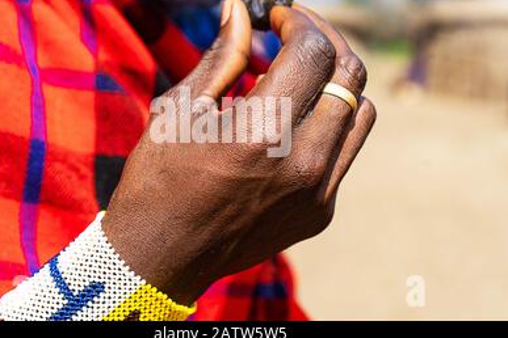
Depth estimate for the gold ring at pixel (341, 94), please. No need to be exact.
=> Around 0.73 m.
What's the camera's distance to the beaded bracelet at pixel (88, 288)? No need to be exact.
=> The beaded bracelet at pixel (88, 288) sits about 0.73 m away.
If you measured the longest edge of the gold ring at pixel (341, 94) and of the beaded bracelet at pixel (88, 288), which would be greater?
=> my pick is the beaded bracelet
